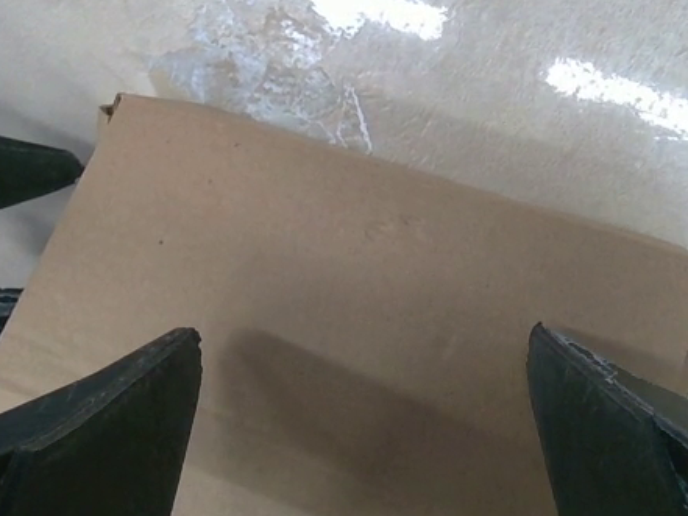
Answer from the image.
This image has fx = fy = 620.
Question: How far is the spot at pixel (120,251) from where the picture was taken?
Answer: About 17 cm.

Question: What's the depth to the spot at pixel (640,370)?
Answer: Approximately 14 cm.

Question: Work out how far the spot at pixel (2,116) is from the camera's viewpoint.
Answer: Approximately 28 cm.

